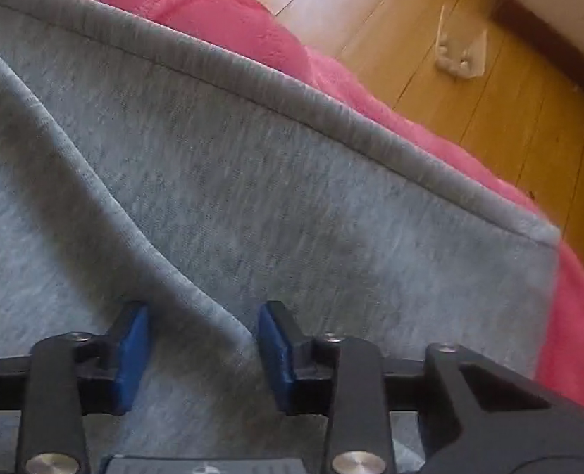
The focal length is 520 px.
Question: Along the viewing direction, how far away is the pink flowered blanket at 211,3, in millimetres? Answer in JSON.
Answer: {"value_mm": 217}

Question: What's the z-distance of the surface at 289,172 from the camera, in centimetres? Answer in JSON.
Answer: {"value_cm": 18.0}

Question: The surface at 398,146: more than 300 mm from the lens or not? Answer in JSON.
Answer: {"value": false}

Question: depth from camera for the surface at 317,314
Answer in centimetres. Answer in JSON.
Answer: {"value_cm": 16.7}

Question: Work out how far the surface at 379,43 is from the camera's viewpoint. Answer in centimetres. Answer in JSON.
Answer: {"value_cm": 91.5}

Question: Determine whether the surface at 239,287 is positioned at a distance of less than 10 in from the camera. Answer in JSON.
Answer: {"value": true}

